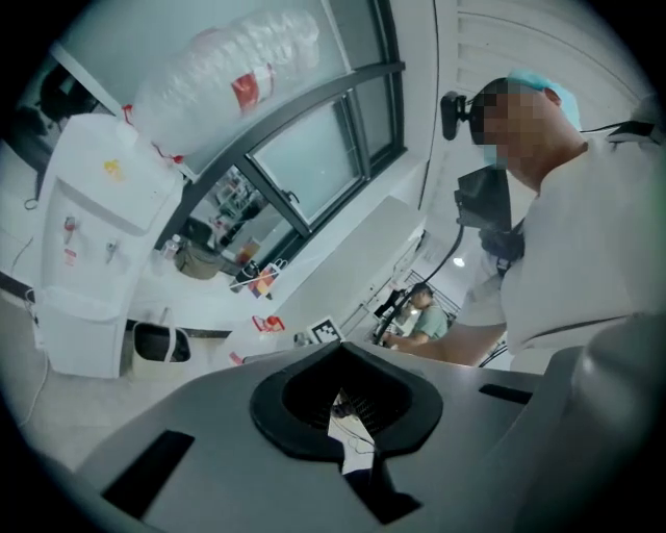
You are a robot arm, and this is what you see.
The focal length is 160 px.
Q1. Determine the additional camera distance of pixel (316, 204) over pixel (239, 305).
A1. Pixel (316, 204) is 0.35 metres farther back.

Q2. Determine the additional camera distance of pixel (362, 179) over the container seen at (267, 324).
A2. Pixel (362, 179) is 0.55 metres farther back.

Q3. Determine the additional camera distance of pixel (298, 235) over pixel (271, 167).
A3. Pixel (298, 235) is 0.55 metres farther back.

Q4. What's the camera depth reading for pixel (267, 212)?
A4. Looks like 1.19 metres.

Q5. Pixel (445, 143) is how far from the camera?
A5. Estimated at 1.22 metres.

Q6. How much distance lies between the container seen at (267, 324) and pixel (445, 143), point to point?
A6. 2.30 metres or so.

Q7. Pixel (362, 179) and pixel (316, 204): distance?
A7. Estimated: 0.50 metres.

